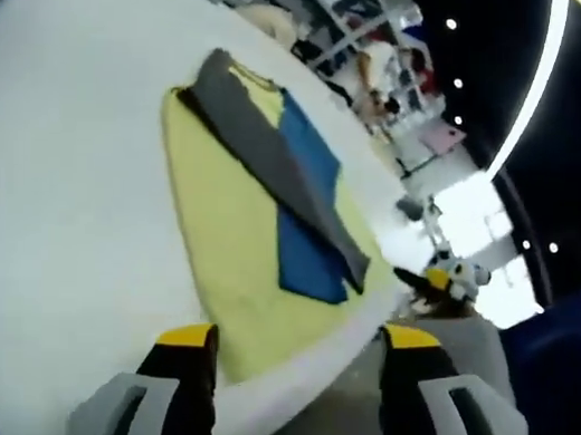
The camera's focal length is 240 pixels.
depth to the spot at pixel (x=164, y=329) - 101 millimeters
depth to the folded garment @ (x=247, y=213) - 195 millimeters
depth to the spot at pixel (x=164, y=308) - 107 millimeters
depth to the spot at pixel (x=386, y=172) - 1213 millimeters
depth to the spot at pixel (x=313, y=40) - 2411 millimeters
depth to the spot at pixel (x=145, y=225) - 121 millimeters
